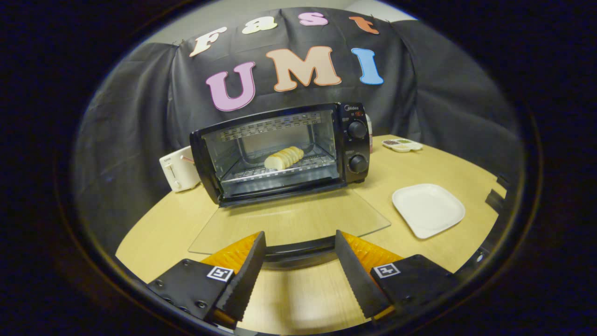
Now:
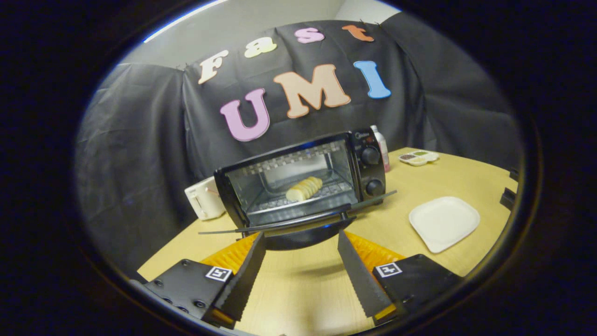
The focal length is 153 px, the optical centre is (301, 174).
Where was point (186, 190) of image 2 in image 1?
[161, 159]
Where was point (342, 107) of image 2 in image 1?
[331, 87]
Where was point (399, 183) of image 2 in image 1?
[382, 165]
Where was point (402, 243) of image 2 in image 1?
[385, 224]
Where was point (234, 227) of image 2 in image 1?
[208, 200]
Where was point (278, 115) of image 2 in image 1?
[264, 88]
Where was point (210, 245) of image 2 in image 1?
[183, 220]
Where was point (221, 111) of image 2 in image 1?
[207, 81]
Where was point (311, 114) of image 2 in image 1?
[299, 90]
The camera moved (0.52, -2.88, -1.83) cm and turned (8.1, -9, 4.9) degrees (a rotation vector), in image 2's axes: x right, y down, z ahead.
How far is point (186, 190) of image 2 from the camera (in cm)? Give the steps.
In image 1: (161, 159)
Lens distortion: too large to triangulate
Depth ≈ 48.6 cm
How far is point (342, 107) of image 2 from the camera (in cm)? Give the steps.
In image 1: (331, 87)
Lens distortion: too large to triangulate
Depth ≈ 70.4 cm
